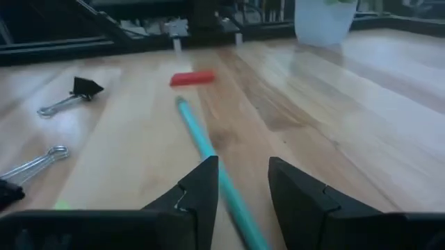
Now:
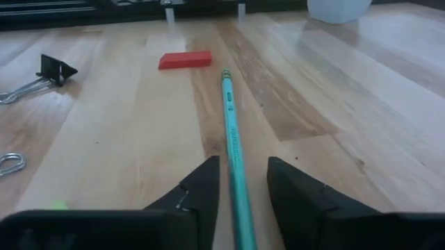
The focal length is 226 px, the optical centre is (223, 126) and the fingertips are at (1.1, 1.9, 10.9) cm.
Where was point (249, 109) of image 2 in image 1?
[247, 112]
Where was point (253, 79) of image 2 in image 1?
[250, 91]
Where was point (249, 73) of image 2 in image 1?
[247, 86]
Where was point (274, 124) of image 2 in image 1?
[267, 120]
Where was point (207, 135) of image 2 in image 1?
[214, 132]
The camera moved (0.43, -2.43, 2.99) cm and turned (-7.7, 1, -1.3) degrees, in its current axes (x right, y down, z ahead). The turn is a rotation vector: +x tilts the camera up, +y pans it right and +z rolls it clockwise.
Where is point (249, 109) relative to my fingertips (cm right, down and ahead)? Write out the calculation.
Match in image 1: (247, 112)
Lens distortion: small
Corrected for the turn = (247, 112) rotated by (7.7, -1, 1.3) degrees = (244, 82)
Parallax in y = 82 - 109 = -27 px
Pixels from centre = 82 - 126 = -44 px
Depth = (focal length × move down - pixels from centre × move ahead) / parallax = (226 × (-2.43) - (-44) × 2.99) / (-27) = (-549.18 - (-131.56)) / (-27) = -417.62 / (-27) = 15.5 cm
Right of the camera = (x - centre x) × depth / focal length = (249 - 223) × 15.5 / 226 = 1.8 cm
Down from the camera = (y - centre y) × depth / focal length = (109 - 126) × 15.5 / 226 = -1.2 cm
Offset = (right, down, depth) - fingertips = (1.8, -1.2, 15.5) - (1.1, 1.9, 10.9) = (0.7, -3.1, 4.6) cm
If I closed now, would that point be between the fingertips? no
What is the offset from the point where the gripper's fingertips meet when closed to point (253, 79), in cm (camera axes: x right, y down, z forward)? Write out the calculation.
Match in image 1: (250, 91)
Lens distortion: small
Corrected for the turn = (250, 91) rotated by (7.7, -1, 1.3) degrees = (248, 60)
Parallax in y = 60 - 79 = -19 px
Pixels from centre = 60 - 126 = -66 px
Depth = (focal length × move down - pixels from centre × move ahead) / parallax = (226 × (-2.43) - (-66) × 2.99) / (-19) = (-549.18 - (-197.34)) / (-19) = -351.84 / (-19) = 18.5 cm
Right of the camera = (x - centre x) × depth / focal length = (253 - 223) × 18.5 / 226 = 2.5 cm
Down from the camera = (y - centre y) × depth / focal length = (79 - 126) × 18.5 / 226 = -3.8 cm
Offset = (right, down, depth) - fingertips = (2.5, -3.8, 18.5) - (1.1, 1.9, 10.9) = (1.4, -5.7, 7.6) cm
If I closed now, would that point be between the fingertips? no
